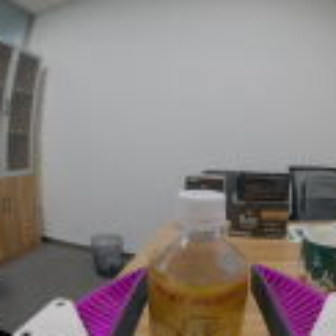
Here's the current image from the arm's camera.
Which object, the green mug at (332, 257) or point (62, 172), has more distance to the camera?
Point (62, 172), by depth.
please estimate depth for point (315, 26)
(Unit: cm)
Approximately 153.1 cm.
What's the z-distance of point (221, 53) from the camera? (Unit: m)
Approximately 1.718 m.
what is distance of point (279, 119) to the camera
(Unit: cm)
About 165.8 cm.
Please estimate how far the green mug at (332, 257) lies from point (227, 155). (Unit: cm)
Somewhere around 153.8 cm.
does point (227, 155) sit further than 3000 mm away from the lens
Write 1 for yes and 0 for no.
0
